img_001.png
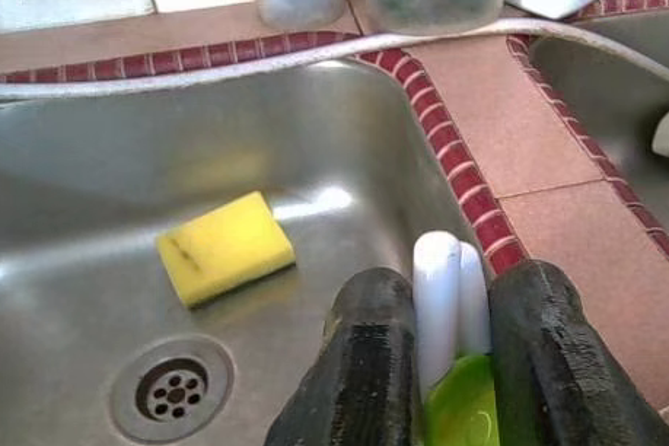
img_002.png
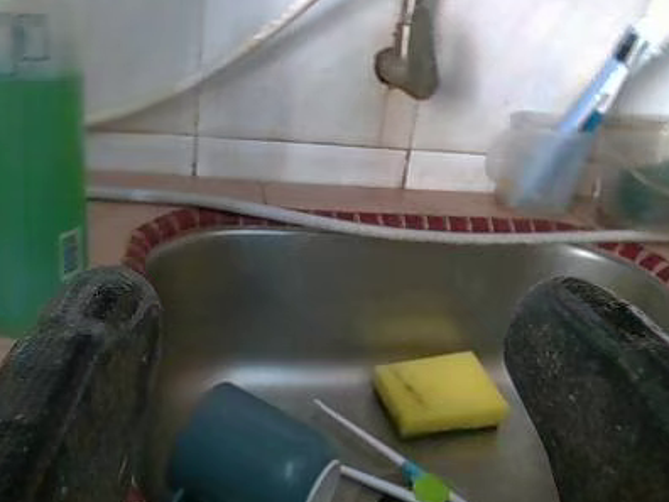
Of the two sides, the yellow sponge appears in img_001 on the left.
